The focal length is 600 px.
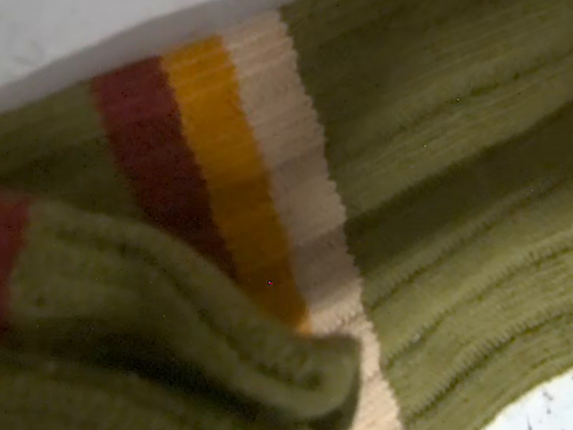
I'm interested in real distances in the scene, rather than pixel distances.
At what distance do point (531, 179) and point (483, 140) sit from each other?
0.55 inches

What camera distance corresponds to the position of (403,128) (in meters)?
0.094

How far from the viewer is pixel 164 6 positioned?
3.12 inches

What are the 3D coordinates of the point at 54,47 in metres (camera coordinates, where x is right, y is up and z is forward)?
(-0.030, 0.020, 0.075)

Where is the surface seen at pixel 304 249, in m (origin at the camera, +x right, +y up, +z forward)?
(0.003, -0.004, 0.094)

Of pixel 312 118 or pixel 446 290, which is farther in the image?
pixel 446 290

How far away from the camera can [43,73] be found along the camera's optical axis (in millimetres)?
76

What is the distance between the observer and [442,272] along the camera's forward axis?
0.107m

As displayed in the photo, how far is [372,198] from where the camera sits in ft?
0.319

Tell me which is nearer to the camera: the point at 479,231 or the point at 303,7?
the point at 303,7

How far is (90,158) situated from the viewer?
0.077 metres

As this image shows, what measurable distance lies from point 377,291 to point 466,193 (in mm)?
22

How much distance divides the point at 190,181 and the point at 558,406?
4.27 inches

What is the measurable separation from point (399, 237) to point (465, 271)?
16 millimetres

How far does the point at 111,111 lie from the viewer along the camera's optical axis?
7.7 centimetres

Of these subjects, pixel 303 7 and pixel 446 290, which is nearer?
pixel 303 7

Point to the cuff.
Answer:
(129, 324)

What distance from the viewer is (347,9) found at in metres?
0.087
